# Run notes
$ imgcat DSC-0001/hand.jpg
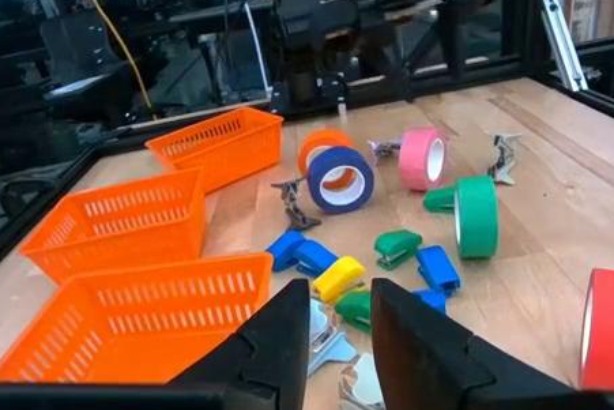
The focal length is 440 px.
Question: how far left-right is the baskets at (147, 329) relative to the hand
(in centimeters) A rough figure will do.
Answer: Left: 12 cm.

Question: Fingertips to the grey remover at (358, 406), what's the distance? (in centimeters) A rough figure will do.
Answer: 15 cm.

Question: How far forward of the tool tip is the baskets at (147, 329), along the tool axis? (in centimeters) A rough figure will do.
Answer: 18 cm.

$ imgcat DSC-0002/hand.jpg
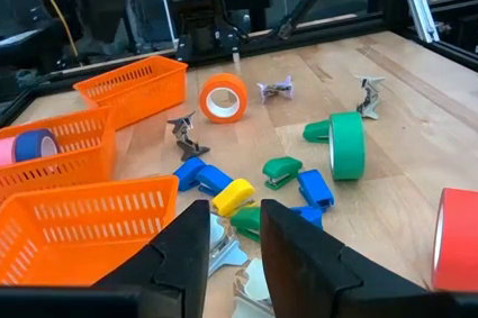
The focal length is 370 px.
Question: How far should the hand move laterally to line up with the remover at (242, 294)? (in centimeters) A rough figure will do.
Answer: Right: 2 cm.

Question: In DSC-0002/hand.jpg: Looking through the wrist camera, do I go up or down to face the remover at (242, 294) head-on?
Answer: Down.

